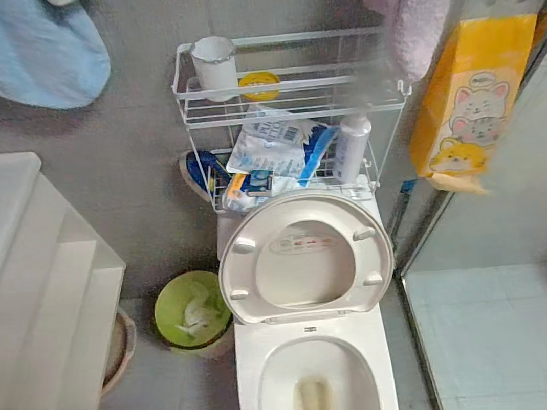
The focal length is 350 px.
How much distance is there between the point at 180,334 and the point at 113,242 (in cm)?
39.4

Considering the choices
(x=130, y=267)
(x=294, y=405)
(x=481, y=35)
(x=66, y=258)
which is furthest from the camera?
(x=130, y=267)

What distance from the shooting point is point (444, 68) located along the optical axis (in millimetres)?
597

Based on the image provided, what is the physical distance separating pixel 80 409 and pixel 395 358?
3.289 ft

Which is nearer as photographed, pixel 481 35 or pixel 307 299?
pixel 481 35

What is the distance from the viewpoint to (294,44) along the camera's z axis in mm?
568

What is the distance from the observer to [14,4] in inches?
17.79

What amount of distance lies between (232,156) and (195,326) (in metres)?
0.747

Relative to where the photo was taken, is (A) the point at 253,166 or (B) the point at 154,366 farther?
(B) the point at 154,366

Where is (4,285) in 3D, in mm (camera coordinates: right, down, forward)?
(-495, 148, 645)

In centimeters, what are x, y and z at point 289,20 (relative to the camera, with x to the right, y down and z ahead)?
(2.6, -29.2, 55.4)

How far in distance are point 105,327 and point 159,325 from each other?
0.655 ft

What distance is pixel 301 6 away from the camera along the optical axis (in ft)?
1.771

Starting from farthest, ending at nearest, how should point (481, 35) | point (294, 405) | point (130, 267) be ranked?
point (130, 267) → point (294, 405) → point (481, 35)

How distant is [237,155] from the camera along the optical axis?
0.738m

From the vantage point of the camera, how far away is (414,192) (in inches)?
37.37

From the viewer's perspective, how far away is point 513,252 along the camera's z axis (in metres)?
1.173

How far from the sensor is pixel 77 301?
2.963 feet

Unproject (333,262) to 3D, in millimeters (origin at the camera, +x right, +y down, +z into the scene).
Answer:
(141, 134, 819)

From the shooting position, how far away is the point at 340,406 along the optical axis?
954 mm

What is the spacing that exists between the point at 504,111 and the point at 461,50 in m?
0.148

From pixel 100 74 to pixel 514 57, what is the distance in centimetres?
67.3

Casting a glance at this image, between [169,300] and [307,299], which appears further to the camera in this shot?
[169,300]
